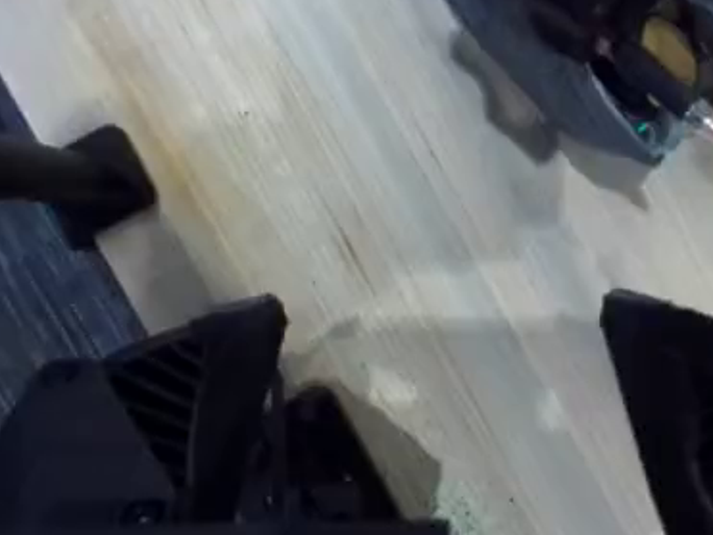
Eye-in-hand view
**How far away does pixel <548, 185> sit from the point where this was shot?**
358 millimetres.

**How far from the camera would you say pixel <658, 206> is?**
351 millimetres.

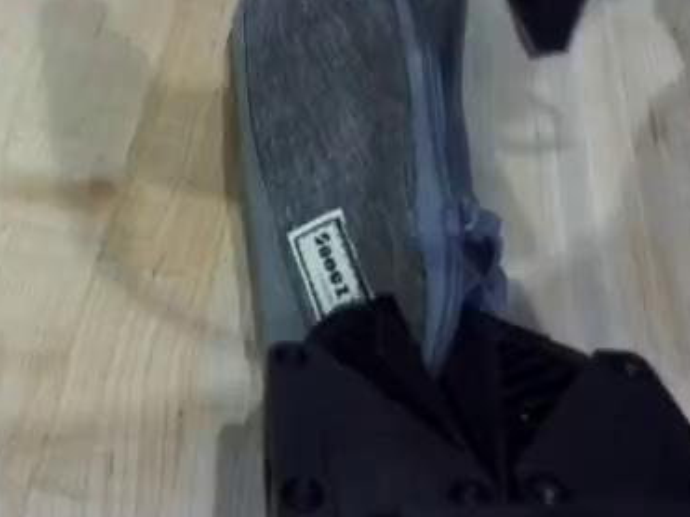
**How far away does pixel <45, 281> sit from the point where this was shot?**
237 millimetres.

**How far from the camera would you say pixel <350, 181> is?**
221 millimetres.

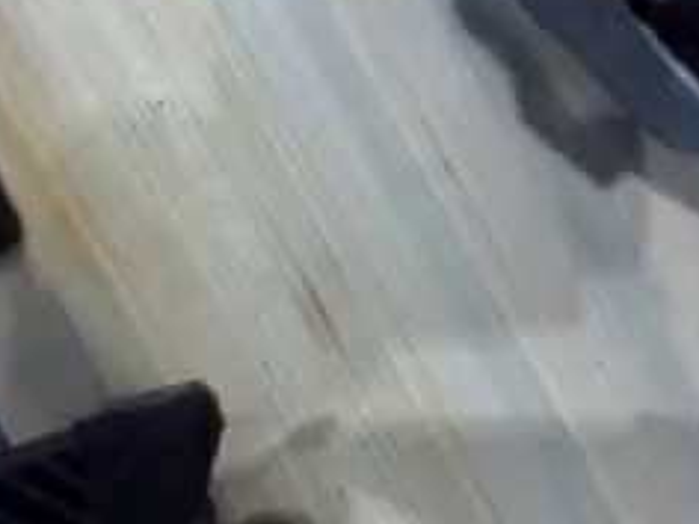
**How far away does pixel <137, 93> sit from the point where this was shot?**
379 millimetres.

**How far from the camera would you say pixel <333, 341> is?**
369 millimetres.

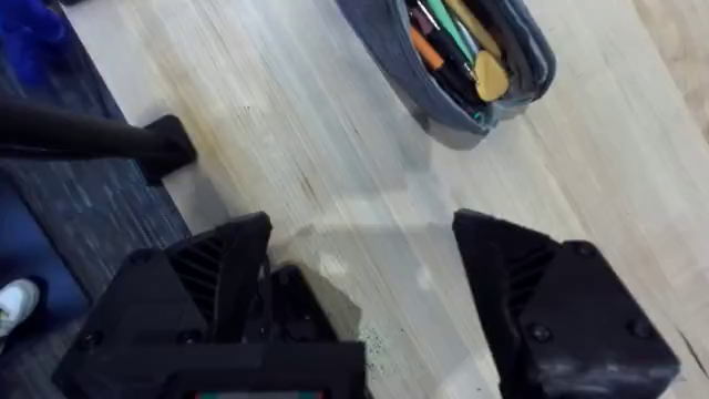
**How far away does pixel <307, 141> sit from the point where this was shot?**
366 millimetres.

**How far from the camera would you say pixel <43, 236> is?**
1231 millimetres.

